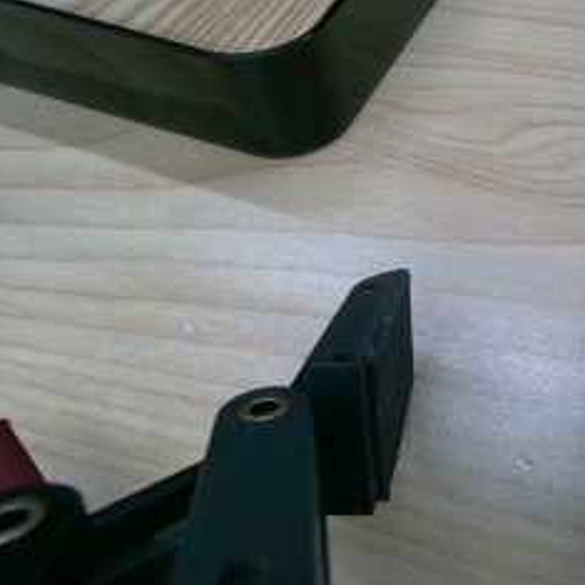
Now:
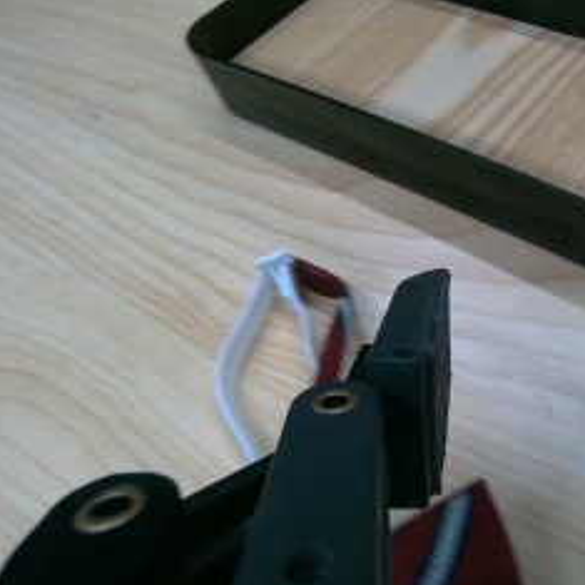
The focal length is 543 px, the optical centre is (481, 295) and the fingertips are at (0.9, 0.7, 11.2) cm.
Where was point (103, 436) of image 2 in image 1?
out of view
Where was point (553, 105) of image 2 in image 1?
out of view
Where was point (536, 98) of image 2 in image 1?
out of view
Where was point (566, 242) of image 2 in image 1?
[235, 130]
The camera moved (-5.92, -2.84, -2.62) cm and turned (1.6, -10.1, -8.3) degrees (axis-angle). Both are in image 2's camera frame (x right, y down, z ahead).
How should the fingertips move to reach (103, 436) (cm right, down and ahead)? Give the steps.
Match in image 1: out of view, so can't triangulate
Depth ≈ 15.6 cm
Right of the camera = (x - centre x) × depth / focal length = (103 - 481) × 15.6 / 543 = -10.9 cm
Down from the camera = (y - centre y) × depth / focal length = (436 - 295) × 15.6 / 543 = 4.1 cm
Offset = (right, down, depth) - fingertips = (-10.9, 4.1, 15.6) - (0.9, 0.7, 11.2) = (-11.8, 3.4, 4.4) cm
Is that point where the fingertips would close? no
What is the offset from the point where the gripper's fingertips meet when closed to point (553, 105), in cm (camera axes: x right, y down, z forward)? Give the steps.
Match in image 1: out of view, so can't triangulate
Depth ≈ 20.1 cm
Right of the camera = (x - centre x) × depth / focal length = (553 - 481) × 20.1 / 543 = 2.7 cm
Down from the camera = (y - centre y) × depth / focal length = (105 - 295) × 20.1 / 543 = -7.0 cm
Offset = (right, down, depth) - fingertips = (2.7, -7.0, 20.1) - (0.9, 0.7, 11.2) = (1.8, -7.7, 8.9) cm
Is that point where the fingertips would close? no
